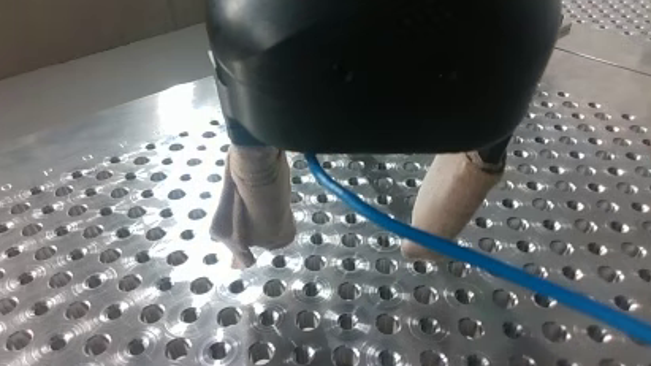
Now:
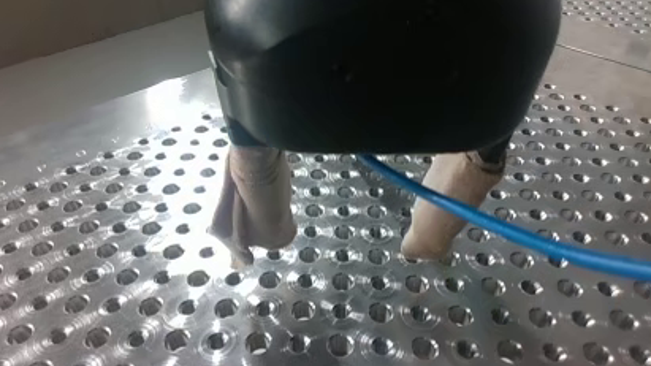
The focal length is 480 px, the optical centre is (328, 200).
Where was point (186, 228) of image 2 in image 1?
[190, 234]
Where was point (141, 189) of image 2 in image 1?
[147, 194]
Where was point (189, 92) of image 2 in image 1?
[198, 98]
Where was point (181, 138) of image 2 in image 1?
[188, 143]
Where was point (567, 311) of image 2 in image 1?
[583, 325]
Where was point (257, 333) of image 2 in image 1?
[260, 343]
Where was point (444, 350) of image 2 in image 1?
[453, 365]
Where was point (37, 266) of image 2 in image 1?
[39, 271]
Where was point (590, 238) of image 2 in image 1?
[605, 250]
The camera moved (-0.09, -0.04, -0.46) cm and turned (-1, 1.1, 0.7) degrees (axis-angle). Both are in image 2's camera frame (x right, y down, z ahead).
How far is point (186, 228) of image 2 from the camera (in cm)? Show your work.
In image 1: (190, 234)
Lens distortion: small
Corrected for the turn = (190, 234) rotated by (1, -1.1, -0.7) degrees = (181, 228)
Parallax in x = 181 - 186 = -5 px, too small to triangulate
Depth by eye ≈ 21.3 cm
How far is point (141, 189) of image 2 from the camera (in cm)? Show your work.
In image 1: (147, 194)
Lens distortion: small
Corrected for the turn = (147, 194) rotated by (1, -1.1, -0.7) degrees = (136, 188)
Parallax in x = 136 - 141 = -5 px, too small to triangulate
Depth by eye ≈ 23.7 cm
